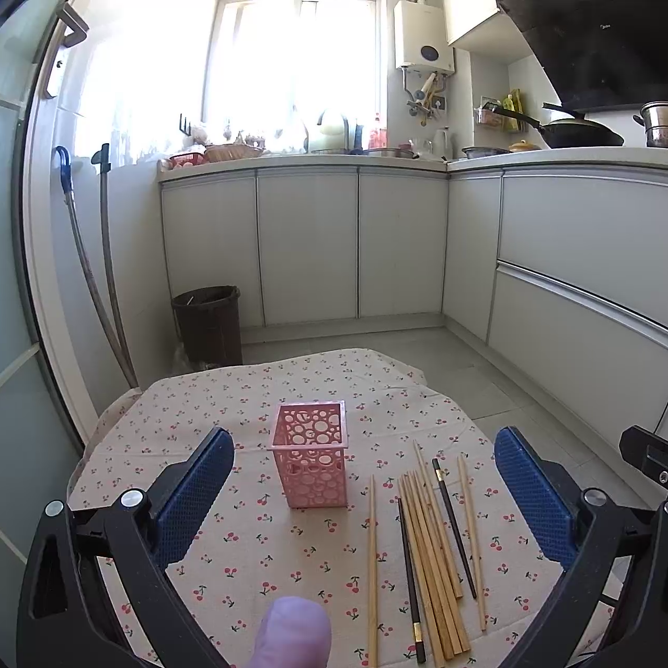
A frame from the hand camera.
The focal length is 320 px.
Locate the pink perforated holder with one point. (310, 453)
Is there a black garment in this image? no
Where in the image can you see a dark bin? (208, 324)
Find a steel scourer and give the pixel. The camera can't see the steel scourer from here.
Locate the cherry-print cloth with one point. (262, 544)
